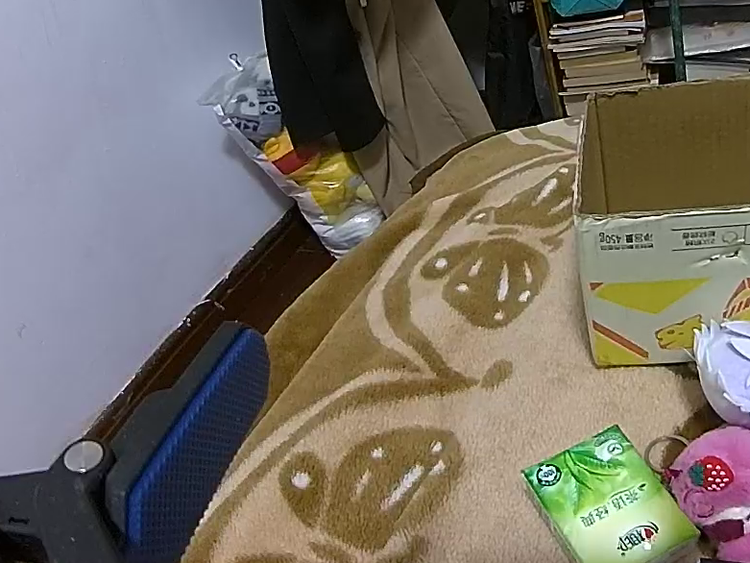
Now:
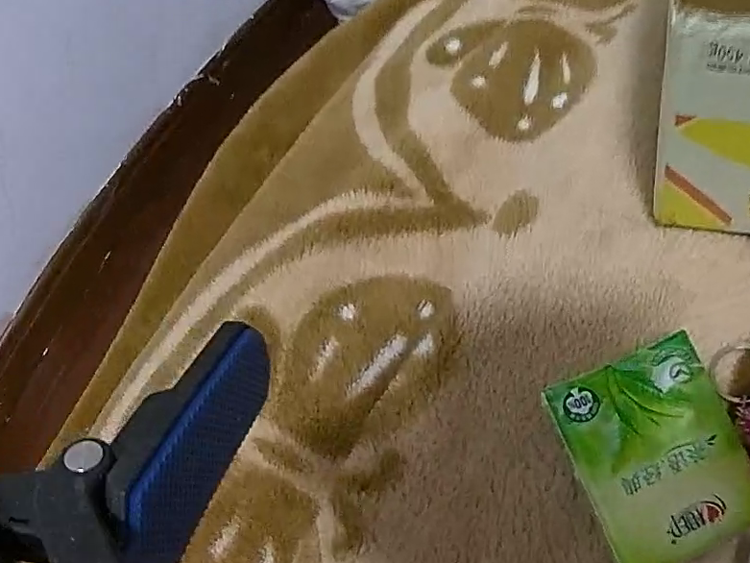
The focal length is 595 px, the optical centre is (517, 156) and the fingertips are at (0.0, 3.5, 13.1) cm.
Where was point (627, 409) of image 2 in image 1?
[580, 474]
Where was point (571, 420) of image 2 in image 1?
[543, 485]
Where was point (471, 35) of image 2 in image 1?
[454, 254]
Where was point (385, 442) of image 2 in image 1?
[413, 531]
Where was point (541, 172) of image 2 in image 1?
[513, 346]
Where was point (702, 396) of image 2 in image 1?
[632, 462]
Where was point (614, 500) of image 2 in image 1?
[577, 532]
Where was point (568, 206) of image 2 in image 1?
[534, 364]
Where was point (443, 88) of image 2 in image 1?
[435, 295]
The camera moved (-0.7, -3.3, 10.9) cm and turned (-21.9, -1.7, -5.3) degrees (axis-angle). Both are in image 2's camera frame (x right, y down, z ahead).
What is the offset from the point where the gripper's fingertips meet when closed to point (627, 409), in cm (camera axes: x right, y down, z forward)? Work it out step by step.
In image 1: (580, 474)
Lens distortion: too large to triangulate
Estimated depth ≈ 17.6 cm
Right of the camera ≈ 3.5 cm
Down from the camera ≈ 8.1 cm
From the fingertips = (right, down, depth) − fingertips = (3.5, 8.1, 17.6) − (0.0, 3.5, 13.1) = (3.5, 4.6, 4.5) cm
If I closed now, would that point be between the fingertips? no
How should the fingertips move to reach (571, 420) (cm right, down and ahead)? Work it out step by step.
In image 1: (543, 485)
Lens distortion: too large to triangulate
Estimated depth ≈ 17.7 cm
Right of the camera ≈ 1.8 cm
Down from the camera ≈ 8.5 cm
From the fingertips = (right, down, depth) − fingertips = (1.8, 8.5, 17.7) − (0.0, 3.5, 13.1) = (1.8, 5.0, 4.6) cm
If I closed now, would that point be between the fingertips? no
